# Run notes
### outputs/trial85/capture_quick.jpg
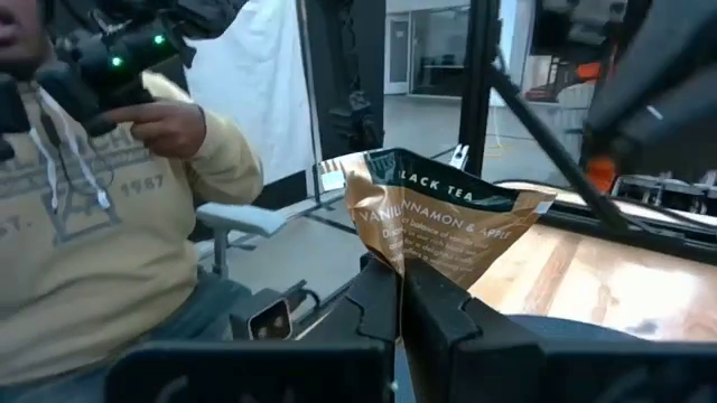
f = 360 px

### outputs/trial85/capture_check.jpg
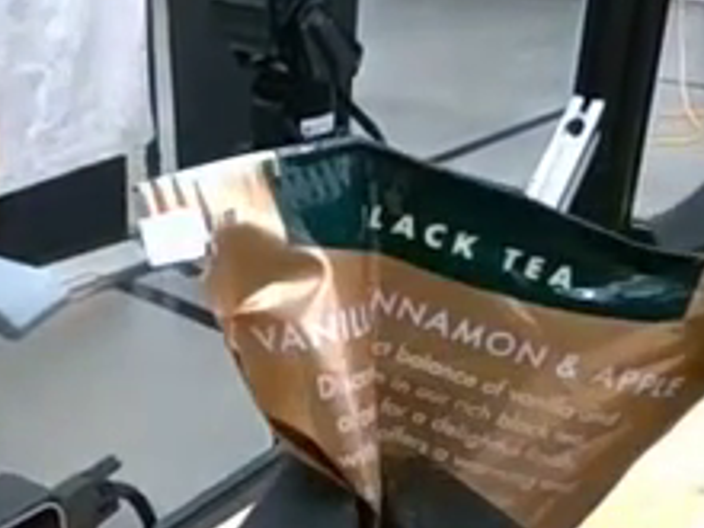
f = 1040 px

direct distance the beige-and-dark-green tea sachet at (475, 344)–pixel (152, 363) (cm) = 222
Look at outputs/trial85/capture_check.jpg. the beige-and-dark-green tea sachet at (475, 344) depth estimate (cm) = 10
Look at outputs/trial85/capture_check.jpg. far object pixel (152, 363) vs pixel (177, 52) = pixel (177, 52)
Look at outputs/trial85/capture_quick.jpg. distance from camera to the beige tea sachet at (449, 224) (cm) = 10
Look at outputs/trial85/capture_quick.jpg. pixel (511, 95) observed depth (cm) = 53
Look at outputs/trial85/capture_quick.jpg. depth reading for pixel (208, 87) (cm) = 202
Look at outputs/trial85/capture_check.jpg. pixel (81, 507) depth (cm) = 34
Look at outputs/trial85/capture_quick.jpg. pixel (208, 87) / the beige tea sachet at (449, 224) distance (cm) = 221
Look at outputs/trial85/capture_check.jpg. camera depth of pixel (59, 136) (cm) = 250
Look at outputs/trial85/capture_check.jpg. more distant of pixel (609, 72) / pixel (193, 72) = pixel (193, 72)
